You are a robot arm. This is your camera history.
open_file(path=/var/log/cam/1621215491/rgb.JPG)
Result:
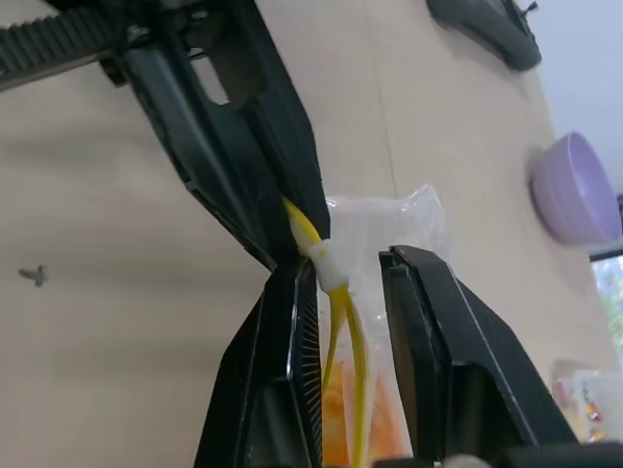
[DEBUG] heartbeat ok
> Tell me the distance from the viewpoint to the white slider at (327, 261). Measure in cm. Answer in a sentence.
The depth is 9.4 centimetres.
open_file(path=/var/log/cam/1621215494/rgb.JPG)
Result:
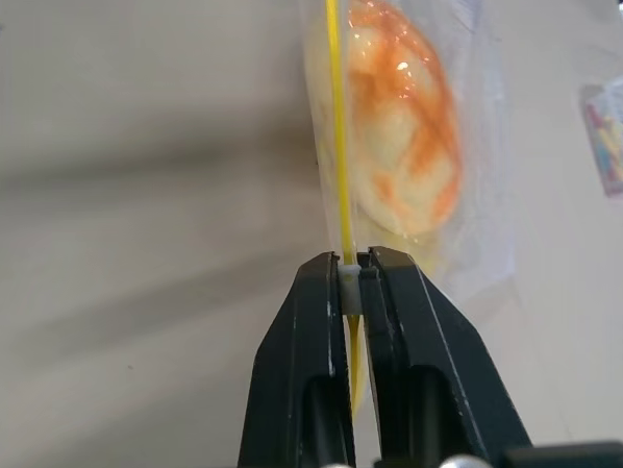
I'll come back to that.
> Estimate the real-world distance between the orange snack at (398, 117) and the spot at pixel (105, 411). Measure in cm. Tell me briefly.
approx 12.6 centimetres
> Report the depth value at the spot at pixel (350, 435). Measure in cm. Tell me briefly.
About 6.6 centimetres from the camera.
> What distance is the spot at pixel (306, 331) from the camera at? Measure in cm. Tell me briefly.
6.8 centimetres or so.
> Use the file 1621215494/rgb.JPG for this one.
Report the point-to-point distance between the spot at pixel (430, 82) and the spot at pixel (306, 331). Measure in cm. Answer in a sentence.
My estimate is 11.5 centimetres.
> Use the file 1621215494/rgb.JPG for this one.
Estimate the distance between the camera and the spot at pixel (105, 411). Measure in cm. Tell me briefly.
Approximately 10.6 centimetres.
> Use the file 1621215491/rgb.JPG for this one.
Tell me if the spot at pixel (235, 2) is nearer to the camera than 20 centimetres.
yes
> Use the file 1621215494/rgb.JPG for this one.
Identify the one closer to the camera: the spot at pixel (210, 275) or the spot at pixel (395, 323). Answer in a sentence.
The spot at pixel (395, 323) is nearer the lens.
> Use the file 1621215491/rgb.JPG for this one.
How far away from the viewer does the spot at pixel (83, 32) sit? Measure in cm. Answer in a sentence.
I'd say 8.8 centimetres.
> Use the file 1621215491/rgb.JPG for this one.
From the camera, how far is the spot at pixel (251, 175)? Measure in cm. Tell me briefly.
9.4 centimetres.
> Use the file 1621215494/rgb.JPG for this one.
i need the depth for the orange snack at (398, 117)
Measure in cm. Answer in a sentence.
I'd say 14.2 centimetres.
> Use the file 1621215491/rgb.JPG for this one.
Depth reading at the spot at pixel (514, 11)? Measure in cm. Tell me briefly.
45.1 centimetres.
